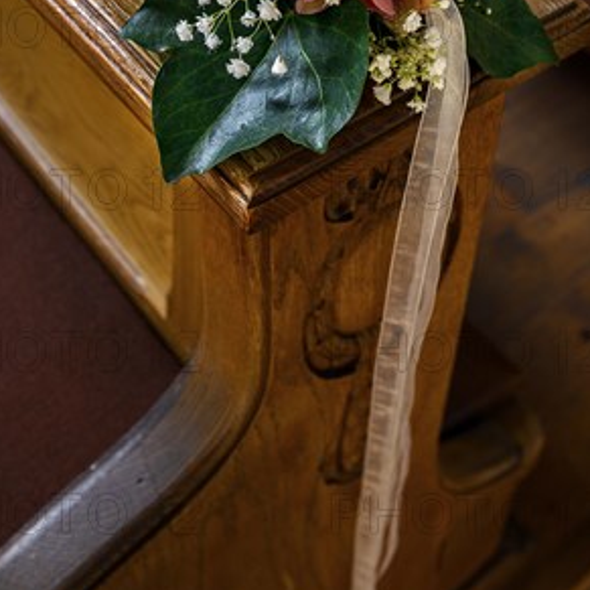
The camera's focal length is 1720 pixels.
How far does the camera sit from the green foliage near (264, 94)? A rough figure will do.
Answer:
703 millimeters
